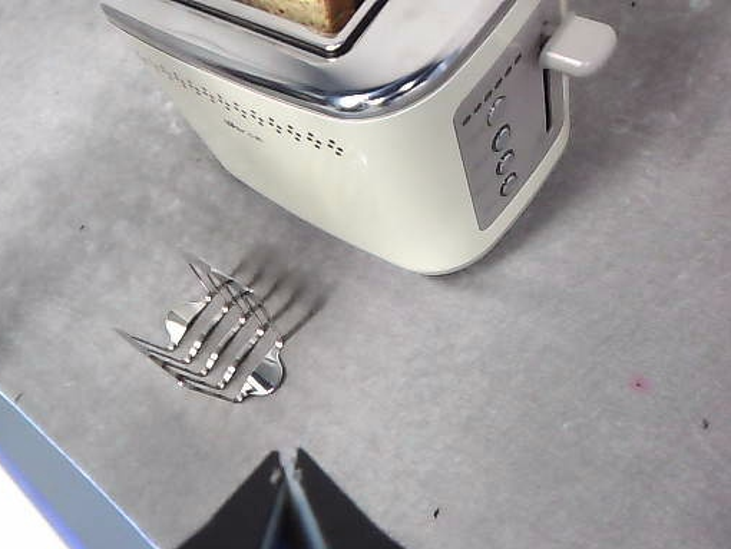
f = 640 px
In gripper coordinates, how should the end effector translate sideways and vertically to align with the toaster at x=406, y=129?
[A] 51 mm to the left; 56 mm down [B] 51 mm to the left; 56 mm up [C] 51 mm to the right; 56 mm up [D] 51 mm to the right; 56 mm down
C
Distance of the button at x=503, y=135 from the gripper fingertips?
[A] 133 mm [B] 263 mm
B
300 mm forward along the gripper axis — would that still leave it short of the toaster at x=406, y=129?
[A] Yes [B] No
B
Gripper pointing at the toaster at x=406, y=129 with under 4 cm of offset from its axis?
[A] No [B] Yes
A
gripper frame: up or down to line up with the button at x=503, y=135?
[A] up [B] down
A
